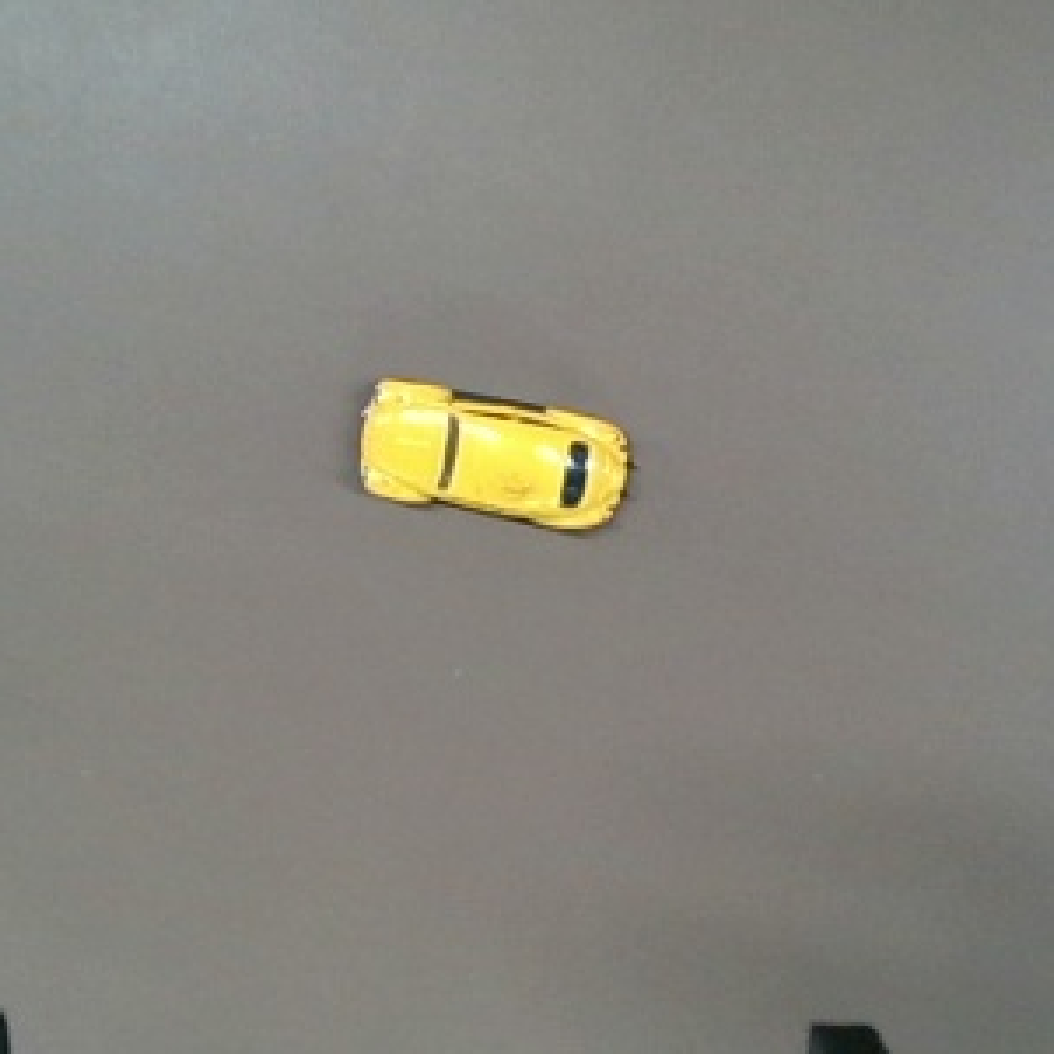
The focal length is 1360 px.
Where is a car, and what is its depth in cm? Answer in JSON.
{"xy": [474, 449], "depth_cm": 53.2}
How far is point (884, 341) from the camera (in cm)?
55.1
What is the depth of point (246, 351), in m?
0.565
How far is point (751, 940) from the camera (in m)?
0.589
